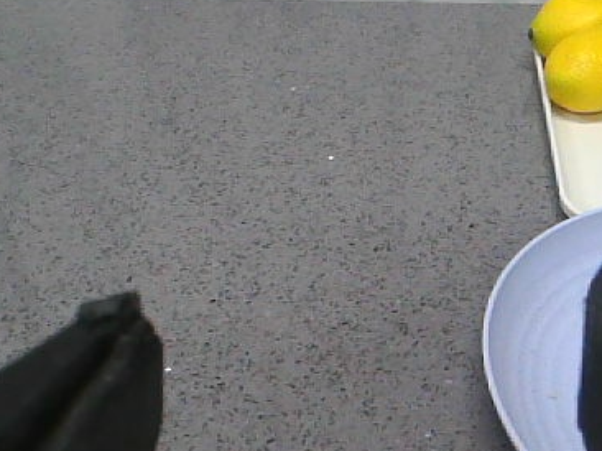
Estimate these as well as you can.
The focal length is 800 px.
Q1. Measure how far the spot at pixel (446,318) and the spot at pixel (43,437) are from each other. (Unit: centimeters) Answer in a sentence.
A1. The segment joining the spot at pixel (446,318) and the spot at pixel (43,437) has a length of 31.8 centimeters.

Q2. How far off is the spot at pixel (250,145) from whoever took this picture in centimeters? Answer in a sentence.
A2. Along the camera's viewing axis, the spot at pixel (250,145) is 53.5 centimeters out.

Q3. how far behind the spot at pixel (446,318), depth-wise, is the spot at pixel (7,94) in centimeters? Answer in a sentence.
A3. The spot at pixel (7,94) is farther from the camera than the spot at pixel (446,318) by 23.2 centimeters.

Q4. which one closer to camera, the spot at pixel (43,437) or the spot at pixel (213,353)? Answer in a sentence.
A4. When the spot at pixel (43,437) and the spot at pixel (213,353) are compared by distance to the camera, the closer is the spot at pixel (43,437).

